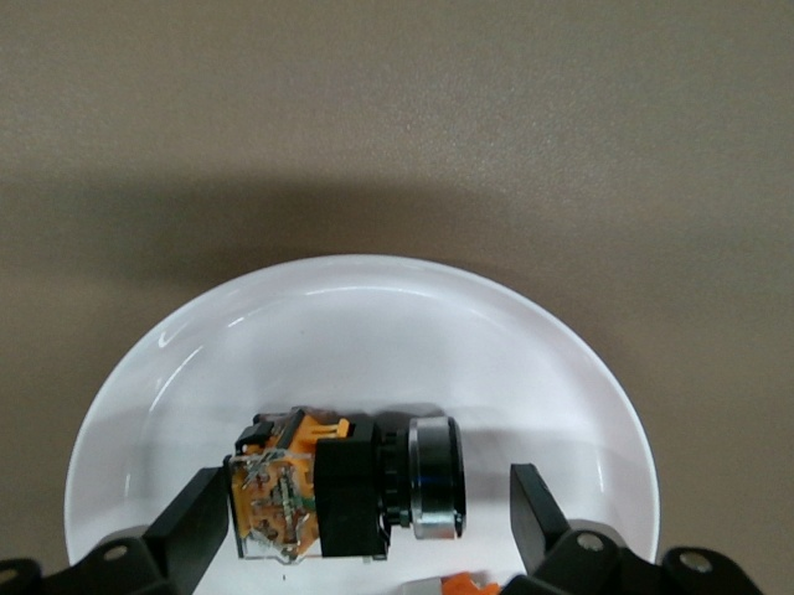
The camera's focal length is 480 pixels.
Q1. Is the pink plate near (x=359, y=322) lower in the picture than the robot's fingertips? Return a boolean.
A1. false

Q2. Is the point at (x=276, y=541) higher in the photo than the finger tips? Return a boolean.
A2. false

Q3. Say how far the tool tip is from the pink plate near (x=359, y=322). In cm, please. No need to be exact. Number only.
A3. 5

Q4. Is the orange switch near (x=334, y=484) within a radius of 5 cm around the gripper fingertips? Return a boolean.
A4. true

